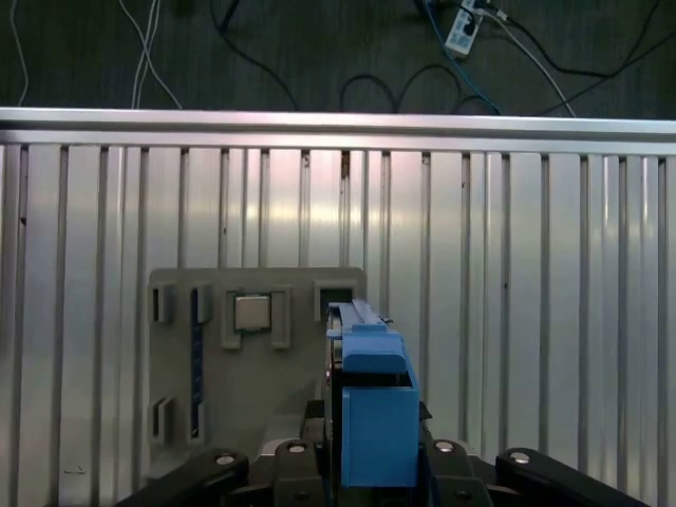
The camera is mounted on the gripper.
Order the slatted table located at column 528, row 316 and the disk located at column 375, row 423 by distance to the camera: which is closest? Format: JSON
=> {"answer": "disk"}
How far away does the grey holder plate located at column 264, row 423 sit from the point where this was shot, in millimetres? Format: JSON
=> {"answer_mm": 401}
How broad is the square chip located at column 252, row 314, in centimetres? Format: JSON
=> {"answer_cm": 3.3}
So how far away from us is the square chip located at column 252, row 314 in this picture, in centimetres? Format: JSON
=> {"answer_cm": 39.5}
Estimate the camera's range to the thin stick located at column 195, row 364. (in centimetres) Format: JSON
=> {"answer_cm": 39.1}
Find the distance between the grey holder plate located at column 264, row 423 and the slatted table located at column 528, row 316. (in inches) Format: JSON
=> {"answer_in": 11.0}
